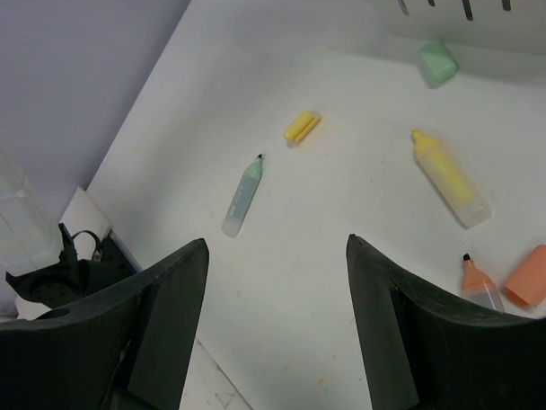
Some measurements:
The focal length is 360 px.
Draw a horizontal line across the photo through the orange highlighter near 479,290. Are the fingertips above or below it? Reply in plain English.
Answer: The fingertips appear above the orange highlighter near 479,290 in the photo.
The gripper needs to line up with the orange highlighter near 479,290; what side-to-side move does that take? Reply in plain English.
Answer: Centering the tool tip on the orange highlighter near 479,290 calls for a sideways translation of 5.7 inches to the right.
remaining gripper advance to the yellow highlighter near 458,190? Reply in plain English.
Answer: Measured along the approach axis, the fingertips are short of the yellow highlighter near 458,190 by 4.2 inches.
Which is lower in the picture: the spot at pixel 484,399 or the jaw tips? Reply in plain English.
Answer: The spot at pixel 484,399 is lower in the picture.
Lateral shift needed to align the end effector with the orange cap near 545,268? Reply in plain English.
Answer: To line the gripper up with the orange cap near 545,268, it needs to move 6.9 inches to the right.
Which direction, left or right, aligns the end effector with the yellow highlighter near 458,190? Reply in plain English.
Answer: Horizontally, the yellow highlighter near 458,190 is offset from the gripper to the right.
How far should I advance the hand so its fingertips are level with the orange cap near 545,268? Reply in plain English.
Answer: In the gripper's forward direction, the gap from the tips to the orange cap near 545,268 measures 1.3 inches.
